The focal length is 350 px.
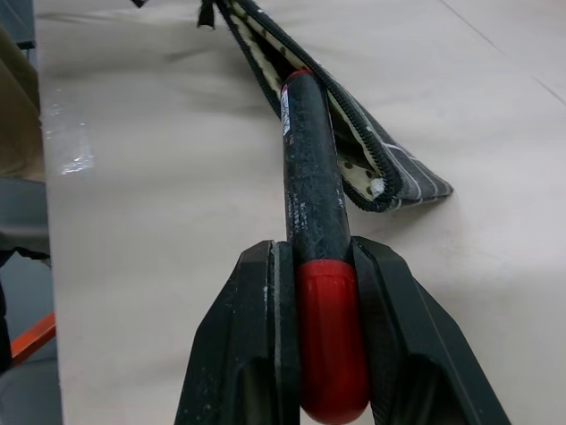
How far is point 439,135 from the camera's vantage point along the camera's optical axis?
10.95 inches

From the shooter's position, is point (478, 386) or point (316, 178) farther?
point (316, 178)

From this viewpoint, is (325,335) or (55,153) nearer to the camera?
(325,335)

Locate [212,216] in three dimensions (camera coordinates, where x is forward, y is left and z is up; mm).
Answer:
(225, 46, -3)

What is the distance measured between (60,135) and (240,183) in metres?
0.142

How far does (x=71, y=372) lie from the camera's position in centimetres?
17.2

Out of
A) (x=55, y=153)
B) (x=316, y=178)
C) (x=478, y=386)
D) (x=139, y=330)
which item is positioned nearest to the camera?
(x=478, y=386)

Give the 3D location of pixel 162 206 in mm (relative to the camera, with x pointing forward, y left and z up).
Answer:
(228, 79, 4)

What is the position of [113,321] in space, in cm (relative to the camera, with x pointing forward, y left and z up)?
(18.7, 9.2, -5.9)

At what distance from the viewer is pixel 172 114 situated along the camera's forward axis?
0.272 metres

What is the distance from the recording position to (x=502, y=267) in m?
0.214

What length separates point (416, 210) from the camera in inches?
9.23

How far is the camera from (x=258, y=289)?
2.66 inches

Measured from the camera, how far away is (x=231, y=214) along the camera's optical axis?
0.745ft

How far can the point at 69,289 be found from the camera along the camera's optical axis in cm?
19.5

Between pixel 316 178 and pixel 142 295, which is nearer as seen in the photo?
pixel 316 178

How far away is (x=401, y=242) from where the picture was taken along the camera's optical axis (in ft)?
0.726

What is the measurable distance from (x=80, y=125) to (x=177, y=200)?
108 mm

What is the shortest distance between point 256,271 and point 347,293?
21 mm

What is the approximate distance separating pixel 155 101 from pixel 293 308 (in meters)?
0.259

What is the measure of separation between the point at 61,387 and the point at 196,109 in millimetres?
202

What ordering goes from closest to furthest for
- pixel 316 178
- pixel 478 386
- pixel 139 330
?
pixel 478 386, pixel 316 178, pixel 139 330

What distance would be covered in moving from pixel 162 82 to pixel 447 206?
242 mm
